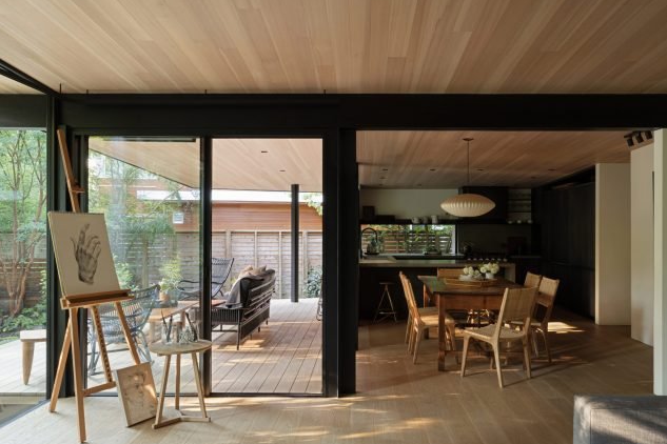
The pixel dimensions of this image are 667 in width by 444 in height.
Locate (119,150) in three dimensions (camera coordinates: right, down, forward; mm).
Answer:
(-1826, -605, 4491)

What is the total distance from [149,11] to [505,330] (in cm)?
401

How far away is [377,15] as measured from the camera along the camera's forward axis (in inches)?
110

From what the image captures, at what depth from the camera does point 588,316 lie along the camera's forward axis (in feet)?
27.6

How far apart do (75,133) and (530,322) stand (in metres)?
4.54

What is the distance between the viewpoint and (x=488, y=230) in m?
11.5

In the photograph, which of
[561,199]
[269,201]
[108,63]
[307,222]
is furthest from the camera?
[561,199]

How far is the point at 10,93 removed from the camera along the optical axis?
4143 mm

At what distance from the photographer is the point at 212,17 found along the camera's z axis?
286 centimetres

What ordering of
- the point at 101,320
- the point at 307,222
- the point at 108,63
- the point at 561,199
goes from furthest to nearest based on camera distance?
the point at 561,199
the point at 307,222
the point at 101,320
the point at 108,63

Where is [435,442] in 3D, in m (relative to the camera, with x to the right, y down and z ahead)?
(0.68, 1.46, 3.35)

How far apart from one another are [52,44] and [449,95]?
2911 mm

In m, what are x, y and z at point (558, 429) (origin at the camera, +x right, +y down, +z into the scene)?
(1.59, 1.47, 3.56)

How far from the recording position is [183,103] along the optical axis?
439cm

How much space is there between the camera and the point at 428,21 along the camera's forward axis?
287 cm

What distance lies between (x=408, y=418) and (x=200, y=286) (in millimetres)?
2022

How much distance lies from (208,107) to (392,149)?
2982 millimetres

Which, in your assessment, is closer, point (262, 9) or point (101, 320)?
point (262, 9)

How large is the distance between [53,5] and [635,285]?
7171mm

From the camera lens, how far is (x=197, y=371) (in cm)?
370

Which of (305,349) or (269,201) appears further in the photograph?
(269,201)

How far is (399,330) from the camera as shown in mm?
7367
